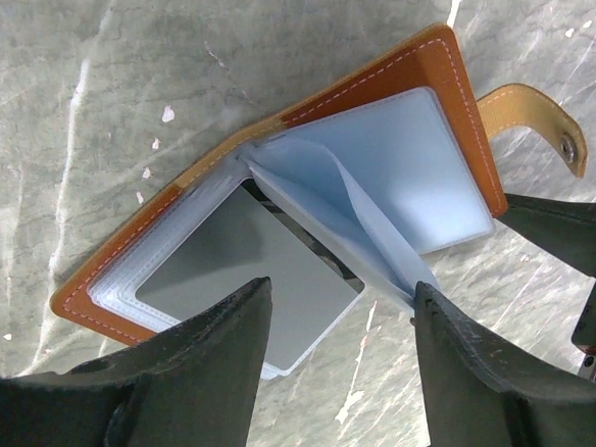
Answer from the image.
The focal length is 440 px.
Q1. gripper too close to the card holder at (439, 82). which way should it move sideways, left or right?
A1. left

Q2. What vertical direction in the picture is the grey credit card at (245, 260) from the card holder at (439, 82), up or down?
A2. down

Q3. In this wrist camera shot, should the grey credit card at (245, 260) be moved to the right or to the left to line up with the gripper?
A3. right

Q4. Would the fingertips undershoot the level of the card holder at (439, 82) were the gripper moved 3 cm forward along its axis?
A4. yes

